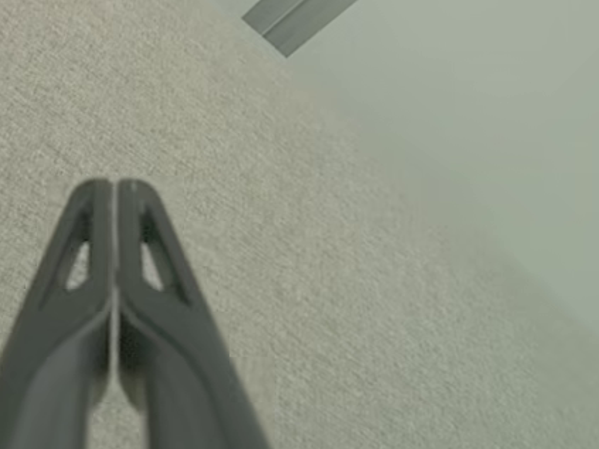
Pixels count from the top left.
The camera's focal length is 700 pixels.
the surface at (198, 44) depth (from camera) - 365 mm.
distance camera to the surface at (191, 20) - 380 mm.
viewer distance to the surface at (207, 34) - 386 mm.
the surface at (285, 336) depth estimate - 281 mm.
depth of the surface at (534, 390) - 456 mm.
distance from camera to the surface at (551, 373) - 498 mm.
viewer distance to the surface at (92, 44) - 281 mm.
